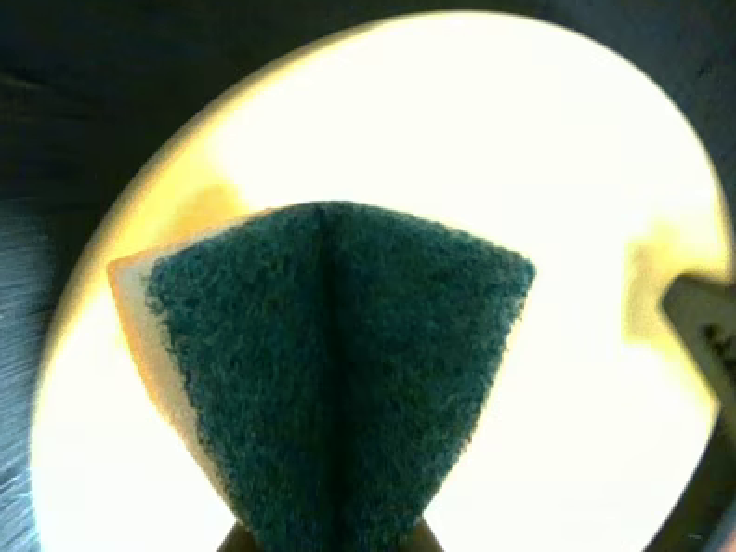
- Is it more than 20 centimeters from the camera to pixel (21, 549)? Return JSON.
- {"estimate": false}
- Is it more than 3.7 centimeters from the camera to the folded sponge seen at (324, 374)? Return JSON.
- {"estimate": true}
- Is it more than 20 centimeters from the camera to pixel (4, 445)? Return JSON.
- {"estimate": false}
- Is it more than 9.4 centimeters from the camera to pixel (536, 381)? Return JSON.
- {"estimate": true}
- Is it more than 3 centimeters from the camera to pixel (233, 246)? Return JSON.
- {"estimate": true}
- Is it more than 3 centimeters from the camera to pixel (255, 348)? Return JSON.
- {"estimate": true}
